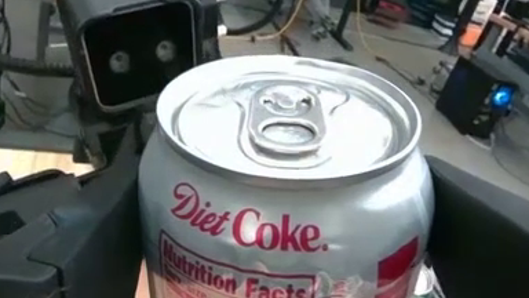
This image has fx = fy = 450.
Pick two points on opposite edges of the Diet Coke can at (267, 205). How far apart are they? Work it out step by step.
Real size ~ 5.6 cm
Endpoints: (141, 205), (431, 205)
Size in the image = 431 - 141 = 290 px
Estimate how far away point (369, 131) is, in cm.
8.8
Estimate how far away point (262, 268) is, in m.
0.074
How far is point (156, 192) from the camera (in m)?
0.083
